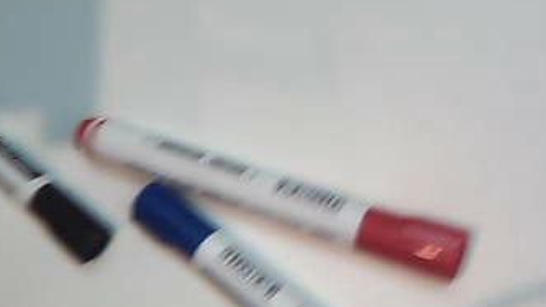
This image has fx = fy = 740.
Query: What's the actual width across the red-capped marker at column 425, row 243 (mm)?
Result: 14 millimetres
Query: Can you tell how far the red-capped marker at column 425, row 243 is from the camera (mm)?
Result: 224 millimetres
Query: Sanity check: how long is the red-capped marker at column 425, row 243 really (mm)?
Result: 144 millimetres
